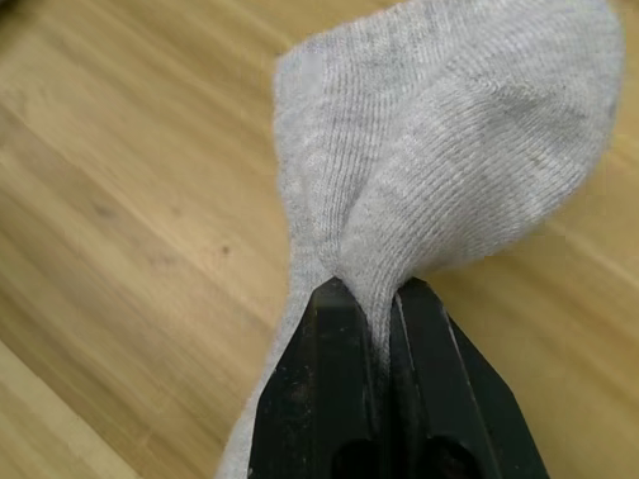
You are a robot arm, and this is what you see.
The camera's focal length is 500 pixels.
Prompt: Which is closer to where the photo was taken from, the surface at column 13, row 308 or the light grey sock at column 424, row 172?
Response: The light grey sock at column 424, row 172

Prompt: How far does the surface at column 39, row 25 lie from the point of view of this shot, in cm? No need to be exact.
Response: About 19 cm

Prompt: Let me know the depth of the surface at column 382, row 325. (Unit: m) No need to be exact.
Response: About 0.08 m

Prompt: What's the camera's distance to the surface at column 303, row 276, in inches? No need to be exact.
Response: About 4 in

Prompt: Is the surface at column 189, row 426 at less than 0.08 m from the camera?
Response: No

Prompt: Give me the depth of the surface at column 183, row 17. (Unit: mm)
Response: About 190 mm

